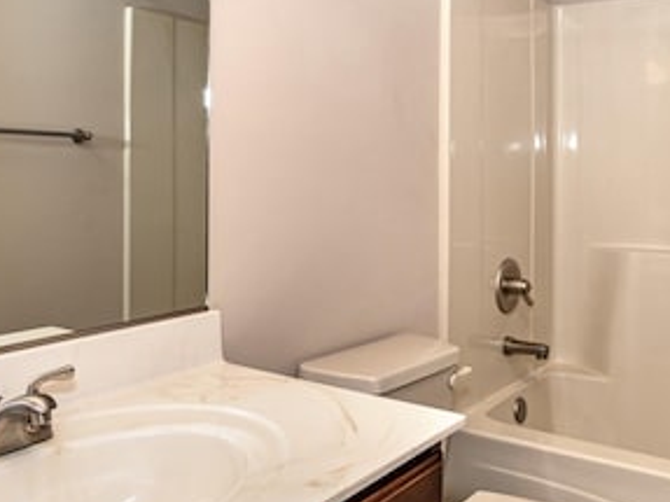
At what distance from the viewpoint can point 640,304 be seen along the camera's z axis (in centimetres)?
244

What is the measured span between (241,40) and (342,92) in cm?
33

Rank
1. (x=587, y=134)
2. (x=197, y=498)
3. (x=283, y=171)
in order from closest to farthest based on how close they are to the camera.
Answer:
(x=197, y=498) → (x=283, y=171) → (x=587, y=134)

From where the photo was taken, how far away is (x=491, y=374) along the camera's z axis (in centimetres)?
224

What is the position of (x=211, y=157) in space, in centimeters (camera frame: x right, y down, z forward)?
(-23, -19, 134)

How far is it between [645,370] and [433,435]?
1760 mm

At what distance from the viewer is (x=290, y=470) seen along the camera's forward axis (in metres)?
0.89

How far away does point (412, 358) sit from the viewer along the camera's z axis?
62.6 inches

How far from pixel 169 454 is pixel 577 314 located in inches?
76.9

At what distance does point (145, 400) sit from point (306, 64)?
0.78 m

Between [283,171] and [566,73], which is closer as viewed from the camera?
[283,171]

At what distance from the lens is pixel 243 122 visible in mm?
1392

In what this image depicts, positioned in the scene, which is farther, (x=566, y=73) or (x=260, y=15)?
(x=566, y=73)

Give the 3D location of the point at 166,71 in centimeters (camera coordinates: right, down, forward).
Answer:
(-30, -33, 126)

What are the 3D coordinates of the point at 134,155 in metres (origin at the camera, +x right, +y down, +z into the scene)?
(-0.35, -0.18, 1.25)

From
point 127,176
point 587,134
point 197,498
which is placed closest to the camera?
point 197,498

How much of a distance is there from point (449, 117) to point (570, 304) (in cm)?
107

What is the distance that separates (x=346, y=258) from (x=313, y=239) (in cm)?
13

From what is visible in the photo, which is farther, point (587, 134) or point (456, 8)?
point (587, 134)

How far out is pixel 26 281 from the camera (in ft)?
3.71

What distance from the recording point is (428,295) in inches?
78.0

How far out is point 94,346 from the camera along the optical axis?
118 cm

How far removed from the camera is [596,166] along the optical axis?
2536 millimetres
